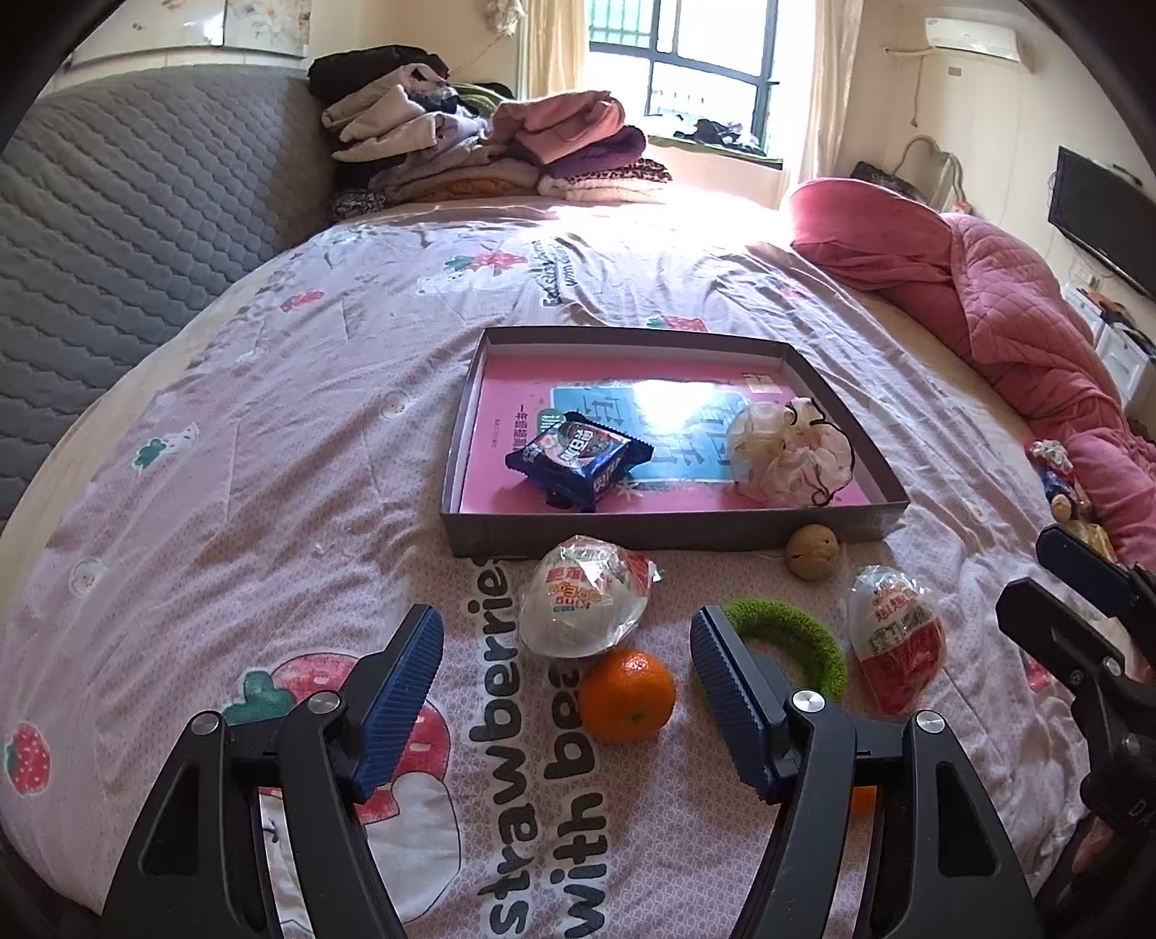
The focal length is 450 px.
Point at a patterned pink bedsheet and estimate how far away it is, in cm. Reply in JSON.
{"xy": [259, 536], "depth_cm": 23.1}
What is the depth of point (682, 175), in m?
2.191
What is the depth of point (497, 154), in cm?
98.2
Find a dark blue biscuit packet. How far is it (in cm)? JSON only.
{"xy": [579, 458], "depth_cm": 25.8}
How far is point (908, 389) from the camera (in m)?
0.417
